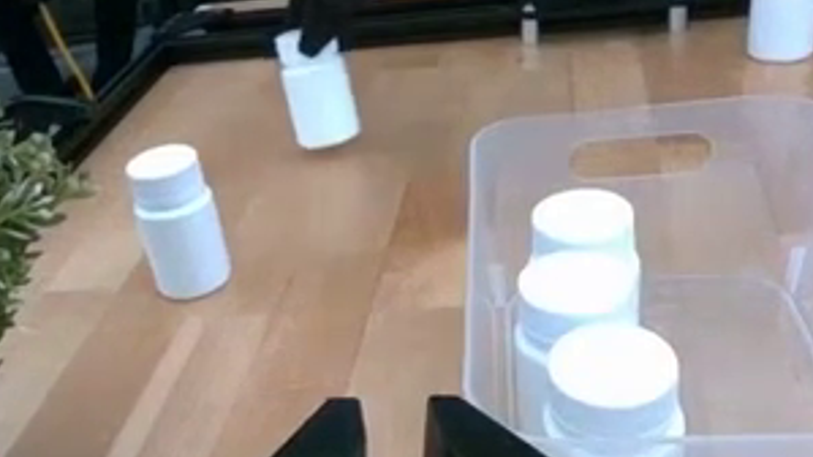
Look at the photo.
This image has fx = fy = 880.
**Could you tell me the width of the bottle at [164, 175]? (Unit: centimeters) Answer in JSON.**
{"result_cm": 4.0}

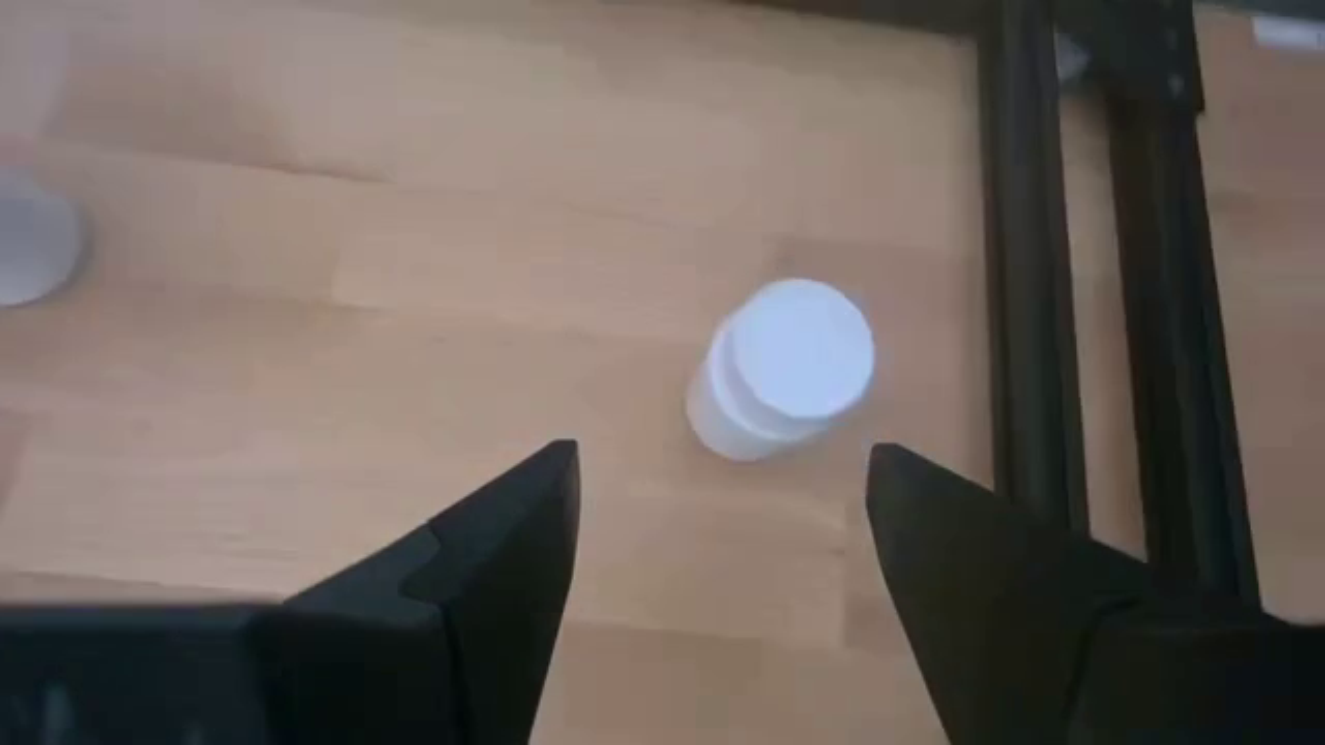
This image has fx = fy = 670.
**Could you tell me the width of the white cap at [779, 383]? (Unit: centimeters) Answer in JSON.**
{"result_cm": 3.7}

